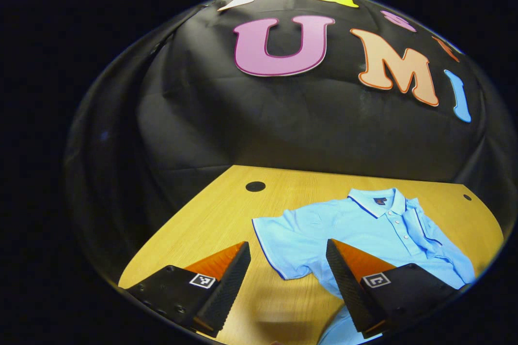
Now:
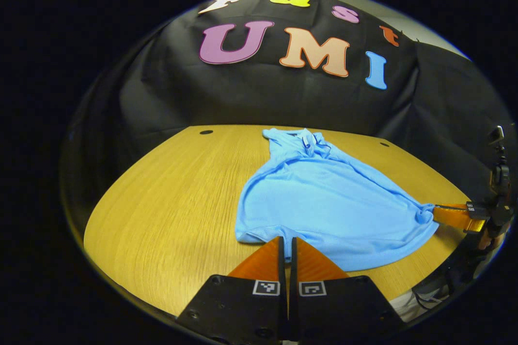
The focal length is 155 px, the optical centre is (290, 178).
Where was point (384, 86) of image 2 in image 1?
[468, 118]
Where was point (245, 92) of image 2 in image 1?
[311, 122]
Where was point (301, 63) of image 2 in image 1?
[388, 82]
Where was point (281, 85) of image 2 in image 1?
[363, 115]
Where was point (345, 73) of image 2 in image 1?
[435, 101]
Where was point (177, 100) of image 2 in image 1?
[210, 127]
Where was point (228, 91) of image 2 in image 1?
[285, 120]
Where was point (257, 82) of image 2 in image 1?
[328, 107]
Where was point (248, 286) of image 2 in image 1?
on the gripper
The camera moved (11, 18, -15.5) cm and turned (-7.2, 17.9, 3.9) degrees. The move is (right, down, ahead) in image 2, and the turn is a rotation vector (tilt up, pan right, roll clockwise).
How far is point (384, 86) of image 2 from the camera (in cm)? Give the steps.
Match in image 1: (468, 118)
Lens distortion: too large to triangulate
Depth by eye ≈ 56.8 cm
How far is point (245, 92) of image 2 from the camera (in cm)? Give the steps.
Match in image 1: (311, 122)
Lens distortion: too large to triangulate
Depth by eye ≈ 53.3 cm
